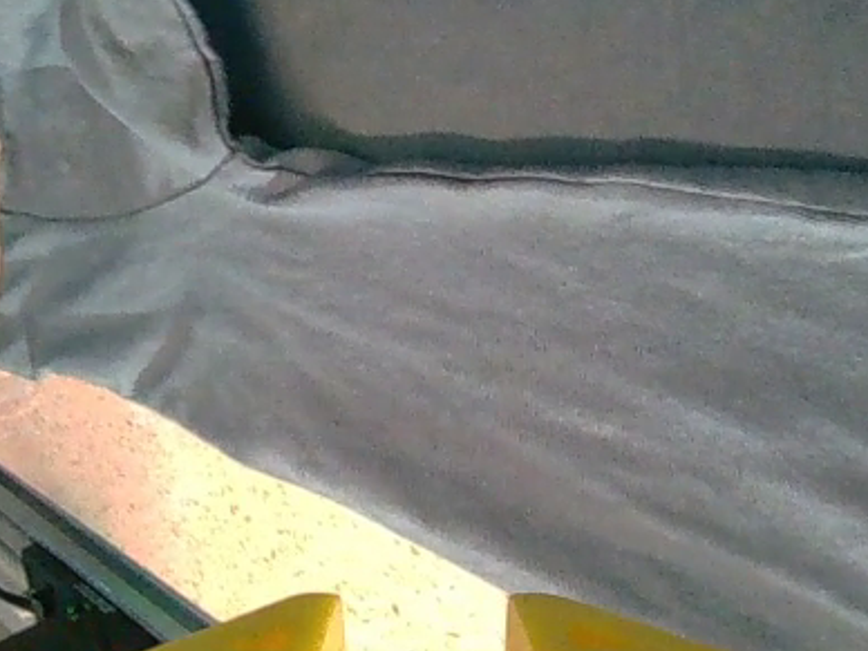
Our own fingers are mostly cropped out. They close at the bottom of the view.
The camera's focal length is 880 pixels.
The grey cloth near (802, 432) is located 12.3 centimetres from the end effector's fingertips.
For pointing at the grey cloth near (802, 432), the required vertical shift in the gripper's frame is down.
